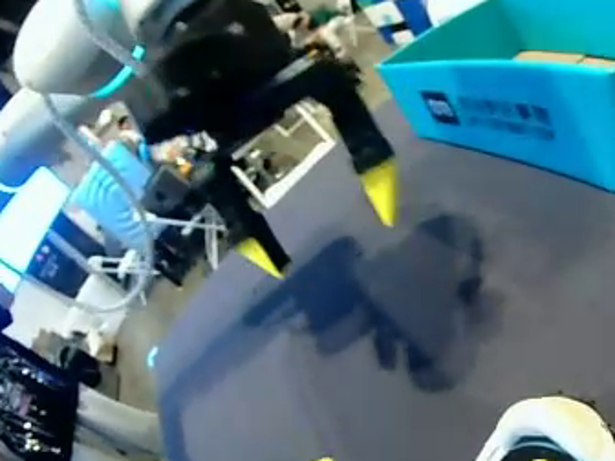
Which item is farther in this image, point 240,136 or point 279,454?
point 279,454

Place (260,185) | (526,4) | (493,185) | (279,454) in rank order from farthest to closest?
(260,185) → (526,4) → (493,185) → (279,454)

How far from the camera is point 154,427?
1.344 meters

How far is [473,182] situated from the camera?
0.439 m

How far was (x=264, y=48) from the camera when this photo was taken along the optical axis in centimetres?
20.4

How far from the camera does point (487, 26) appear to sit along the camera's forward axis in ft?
1.857

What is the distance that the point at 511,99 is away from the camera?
13.60 inches

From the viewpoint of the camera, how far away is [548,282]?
0.933 ft

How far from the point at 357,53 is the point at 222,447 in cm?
514.4

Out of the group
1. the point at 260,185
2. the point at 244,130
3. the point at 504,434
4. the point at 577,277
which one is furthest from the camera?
the point at 260,185

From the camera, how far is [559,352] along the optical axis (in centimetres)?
23.8

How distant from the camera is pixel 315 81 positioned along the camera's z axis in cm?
20.9

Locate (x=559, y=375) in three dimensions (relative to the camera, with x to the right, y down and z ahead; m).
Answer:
(0.184, 0.104, 0.225)

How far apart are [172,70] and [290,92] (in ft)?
0.239

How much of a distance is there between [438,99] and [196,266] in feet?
9.881

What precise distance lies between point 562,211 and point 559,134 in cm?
8.0

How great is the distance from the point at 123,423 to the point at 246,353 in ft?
3.669

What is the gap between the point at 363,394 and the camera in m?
0.341

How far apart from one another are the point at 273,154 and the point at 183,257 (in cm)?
125.6

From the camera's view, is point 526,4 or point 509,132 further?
point 526,4

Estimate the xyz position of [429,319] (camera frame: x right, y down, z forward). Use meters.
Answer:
(0.115, 0.084, 0.347)

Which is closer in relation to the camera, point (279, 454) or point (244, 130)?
point (244, 130)

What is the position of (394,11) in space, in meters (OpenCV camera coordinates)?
(0.745, -2.575, 3.907)
